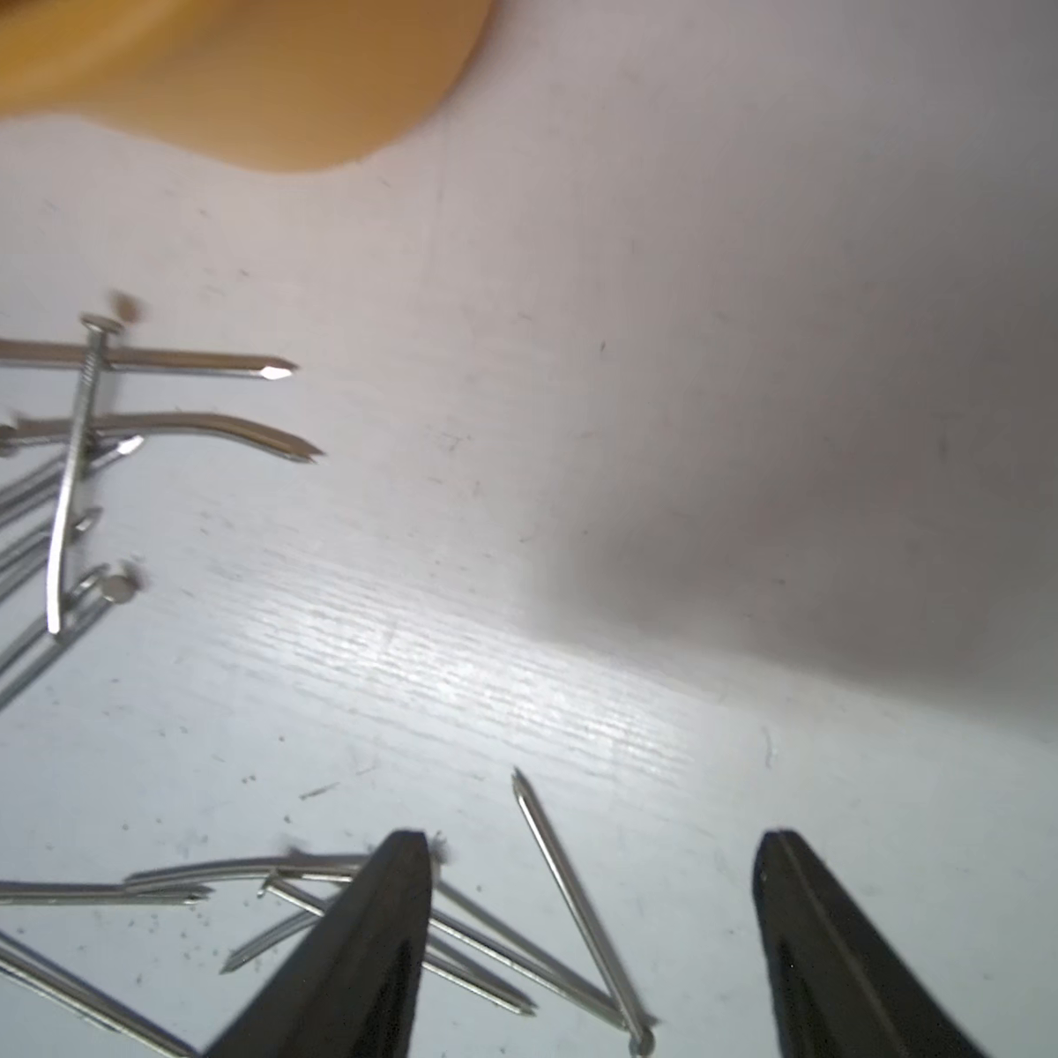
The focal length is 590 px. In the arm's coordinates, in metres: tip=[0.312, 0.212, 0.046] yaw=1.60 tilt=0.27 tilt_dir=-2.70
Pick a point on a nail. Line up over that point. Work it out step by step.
Nail: at (562, 868)
Spot straight below the gripper: (612, 724)
Gap right in the picture ~ -0.012 m
Gap up in the picture ~ -0.037 m
Picture right, in the arm's axes = (cos(yaw), sin(yaw)) = (cos(1.60), sin(1.60)) = (-0.029, 1.000)
Picture up, in the arm's axes = (-sin(yaw), cos(yaw)) = (-1.000, -0.029)
Move = gap right * picture right + gap up * picture up = -0.012 * (-0.029, 1.000) + (-0.037) * (-1.000, -0.029) = (0.037, -0.011) m
Target = tip + move = (0.312, 0.212) + (0.037, -0.011) = (0.349, 0.201) m
Distance to move = sqrt(0.037**2 + (-0.011)**2) = 0.039 m
Already lined up (within 0.02 m)? 0.039 >= 0.02, so no
